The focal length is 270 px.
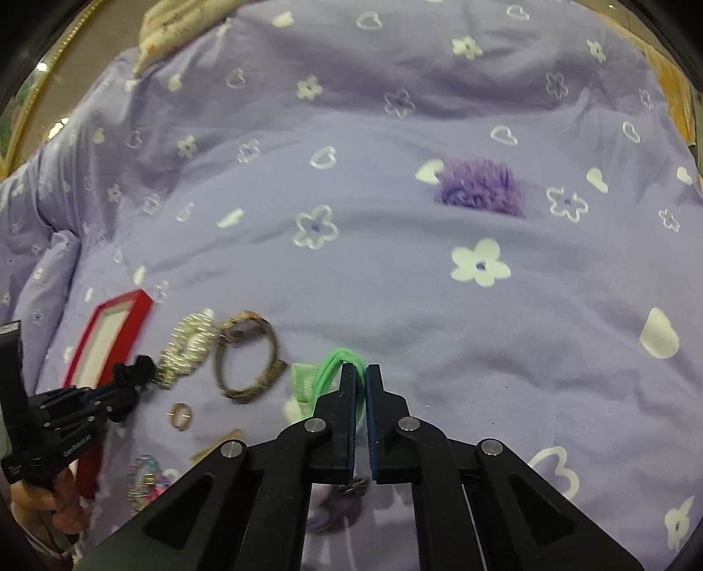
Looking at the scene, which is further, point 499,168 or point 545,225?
point 499,168

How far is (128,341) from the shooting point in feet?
0.794

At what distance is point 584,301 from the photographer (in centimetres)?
12.9

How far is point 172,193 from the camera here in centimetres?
39.6

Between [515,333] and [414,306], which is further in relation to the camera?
[414,306]

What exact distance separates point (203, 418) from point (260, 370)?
2.44 inches

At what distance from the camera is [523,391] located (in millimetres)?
120

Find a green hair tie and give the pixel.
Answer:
[327,374]

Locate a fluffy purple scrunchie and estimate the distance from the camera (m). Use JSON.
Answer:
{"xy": [478, 186], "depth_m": 0.187}

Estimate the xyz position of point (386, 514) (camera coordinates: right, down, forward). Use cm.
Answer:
(1.5, 10.4, 10.3)

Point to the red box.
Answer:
(109,339)

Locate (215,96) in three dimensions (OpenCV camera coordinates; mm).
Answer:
(-249, -362, 326)

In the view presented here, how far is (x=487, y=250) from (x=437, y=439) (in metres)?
0.150

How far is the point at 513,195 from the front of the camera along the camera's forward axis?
180 millimetres

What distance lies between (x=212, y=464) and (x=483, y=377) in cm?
13.1

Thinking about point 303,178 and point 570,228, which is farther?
point 303,178

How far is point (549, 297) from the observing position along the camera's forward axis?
14.0cm

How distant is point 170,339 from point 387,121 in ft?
1.236

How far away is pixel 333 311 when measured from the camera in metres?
0.186

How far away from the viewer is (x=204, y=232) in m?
0.311
